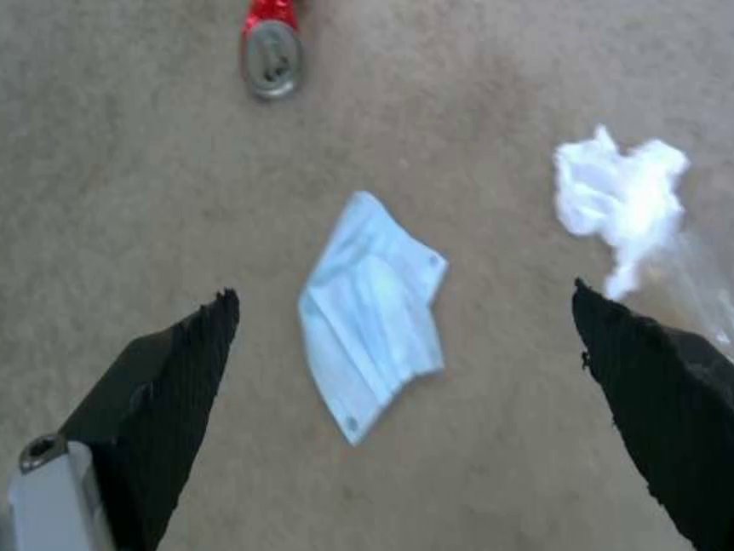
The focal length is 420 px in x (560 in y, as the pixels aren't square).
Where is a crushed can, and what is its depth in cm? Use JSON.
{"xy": [271, 49], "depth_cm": 32.2}
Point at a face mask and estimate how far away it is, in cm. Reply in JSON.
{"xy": [373, 312], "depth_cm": 29.2}
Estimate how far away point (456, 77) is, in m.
0.36
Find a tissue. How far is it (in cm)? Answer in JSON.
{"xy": [620, 198], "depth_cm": 31.4}
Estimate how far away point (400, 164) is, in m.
0.34
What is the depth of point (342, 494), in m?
0.27
